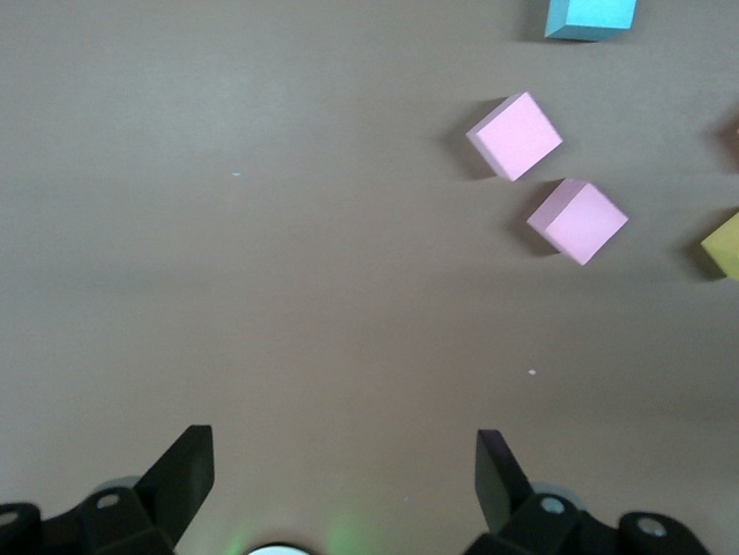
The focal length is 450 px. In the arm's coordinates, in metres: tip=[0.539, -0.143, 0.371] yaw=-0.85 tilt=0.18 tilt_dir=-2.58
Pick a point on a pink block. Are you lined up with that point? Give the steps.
Pink block: at (516, 135)
Going straight down, the gripper lands at: (373, 248)
Offset right in the image ≈ 0.144 m
Offset up in the image ≈ 0.121 m
Image right, in the arm's axes = (cos(yaw), sin(yaw)) = (cos(-0.85), sin(-0.85)) = (0.660, -0.751)
Image up, in the arm's axes = (-sin(yaw), cos(yaw)) = (0.751, 0.660)
Move = offset right · image right + offset up · image up = 0.144 · (0.660, -0.751) + 0.121 · (0.751, 0.660) = (0.186, -0.028) m
Goal = tip + move = (0.539, -0.143) + (0.186, -0.028) = (0.725, -0.171) m
Distance to move = √(0.186² + (-0.028)²) = 0.188 m
Lined up (within 0.02 m)? 0.188 ≥ 0.02, so no
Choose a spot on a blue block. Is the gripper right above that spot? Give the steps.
Blue block: at (575, 20)
Going straight down, the gripper lands at: (373, 248)
Offset right in the image ≈ 0.191 m
Offset up in the image ≈ 0.221 m
Image right, in the arm's axes = (cos(yaw), sin(yaw)) = (cos(-0.85), sin(-0.85)) = (0.660, -0.751)
Image up, in the arm's axes = (-sin(yaw), cos(yaw)) = (0.751, 0.660)
Move = offset right · image right + offset up · image up = 0.191 · (0.660, -0.751) + 0.221 · (0.751, 0.660) = (0.292, 0.002) m
Goal = tip + move = (0.539, -0.143) + (0.292, 0.002) = (0.831, -0.141) m
Distance to move = √(0.292² + 0.002²) = 0.292 m
Lined up (within 0.02 m)? 0.292 ≥ 0.02, so no
